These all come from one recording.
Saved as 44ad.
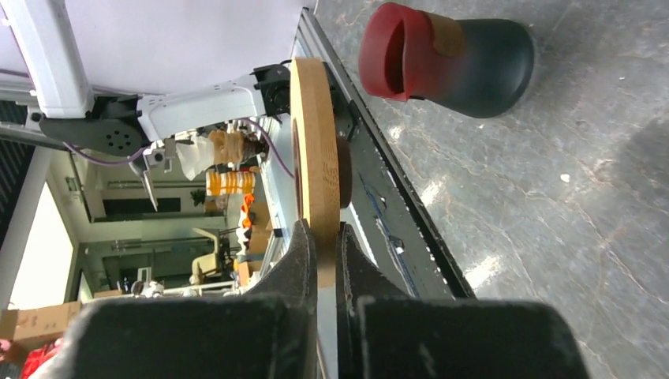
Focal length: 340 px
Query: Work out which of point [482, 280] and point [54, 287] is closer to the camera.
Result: point [482, 280]
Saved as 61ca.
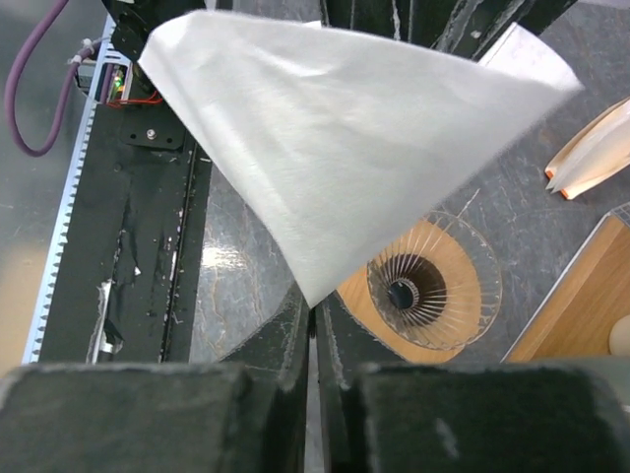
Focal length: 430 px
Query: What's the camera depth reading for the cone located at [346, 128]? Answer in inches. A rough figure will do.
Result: 3 inches
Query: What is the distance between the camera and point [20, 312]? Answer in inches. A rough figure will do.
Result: 16 inches
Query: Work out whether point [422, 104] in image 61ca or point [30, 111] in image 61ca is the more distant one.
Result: point [30, 111] in image 61ca
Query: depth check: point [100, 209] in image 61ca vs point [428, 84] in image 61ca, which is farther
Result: point [100, 209] in image 61ca
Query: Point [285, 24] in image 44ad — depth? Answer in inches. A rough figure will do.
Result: 32 inches
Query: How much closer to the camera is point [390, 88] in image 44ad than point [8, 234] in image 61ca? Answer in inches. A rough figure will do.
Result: 6 inches
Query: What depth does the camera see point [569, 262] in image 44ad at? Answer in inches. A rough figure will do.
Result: 11 inches
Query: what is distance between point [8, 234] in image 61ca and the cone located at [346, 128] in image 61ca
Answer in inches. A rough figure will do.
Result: 19 inches
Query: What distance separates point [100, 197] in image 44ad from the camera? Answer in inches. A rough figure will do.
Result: 228 inches
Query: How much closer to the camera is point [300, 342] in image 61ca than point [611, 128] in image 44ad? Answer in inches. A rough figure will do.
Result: 6 inches
